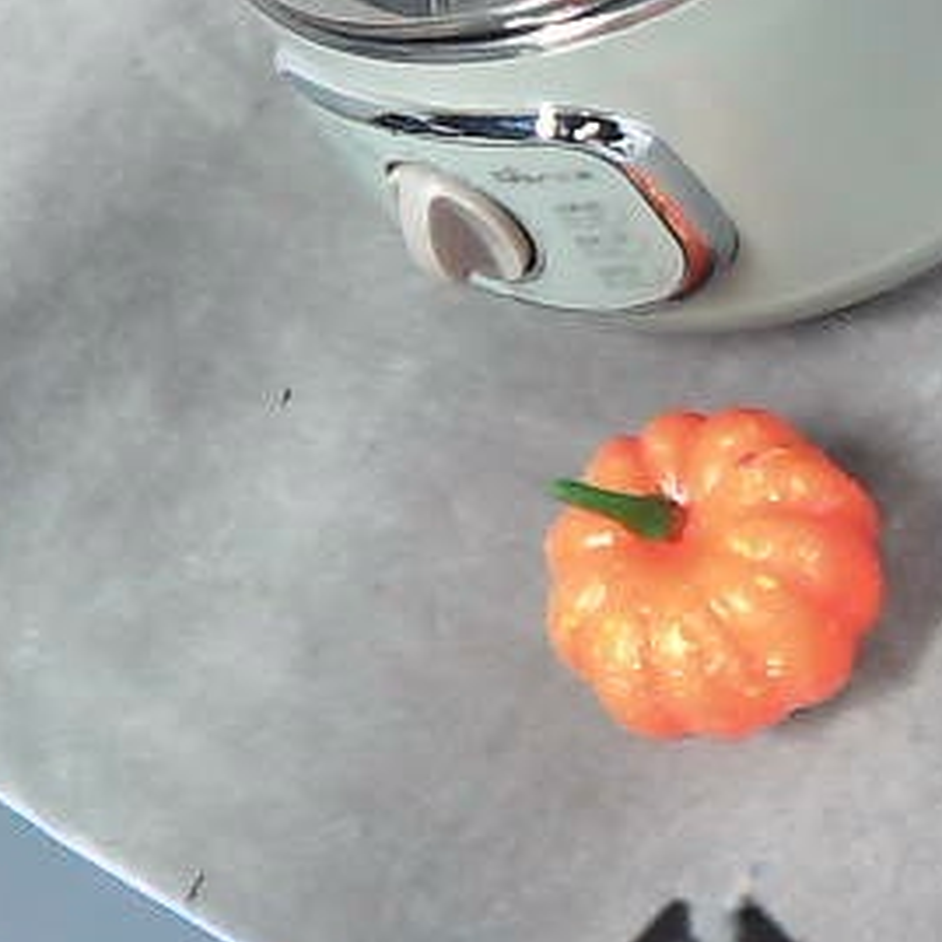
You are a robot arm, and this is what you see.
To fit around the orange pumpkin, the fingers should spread 8.0 cm.
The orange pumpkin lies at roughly 36.3 cm from the camera.
